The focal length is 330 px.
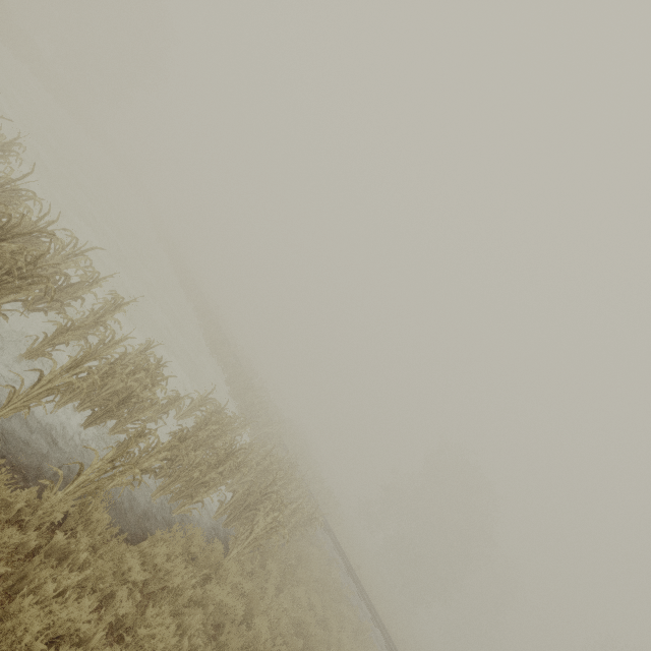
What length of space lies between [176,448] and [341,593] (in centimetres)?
1243

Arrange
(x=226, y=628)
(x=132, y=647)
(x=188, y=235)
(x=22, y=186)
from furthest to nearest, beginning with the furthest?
(x=188, y=235) > (x=22, y=186) > (x=226, y=628) > (x=132, y=647)

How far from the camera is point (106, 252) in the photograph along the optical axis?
57.5 ft

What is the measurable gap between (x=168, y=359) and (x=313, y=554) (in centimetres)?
1128

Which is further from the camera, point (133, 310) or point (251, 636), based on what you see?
point (133, 310)

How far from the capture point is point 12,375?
18.5ft

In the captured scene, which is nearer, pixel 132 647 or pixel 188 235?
pixel 132 647

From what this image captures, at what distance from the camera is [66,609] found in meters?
3.35

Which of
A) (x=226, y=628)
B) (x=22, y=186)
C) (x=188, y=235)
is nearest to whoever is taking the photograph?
(x=226, y=628)

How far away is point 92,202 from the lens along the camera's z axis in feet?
70.9

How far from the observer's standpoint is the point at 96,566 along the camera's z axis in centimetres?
422

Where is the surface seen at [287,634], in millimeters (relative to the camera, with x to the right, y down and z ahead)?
(-938, 7595, 8008)

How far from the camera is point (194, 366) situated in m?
19.6

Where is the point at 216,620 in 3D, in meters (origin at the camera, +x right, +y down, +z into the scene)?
(-2.10, 5.69, 6.27)

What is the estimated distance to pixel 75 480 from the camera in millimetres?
4336

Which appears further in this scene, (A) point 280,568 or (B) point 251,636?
(A) point 280,568

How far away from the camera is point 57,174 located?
706 inches
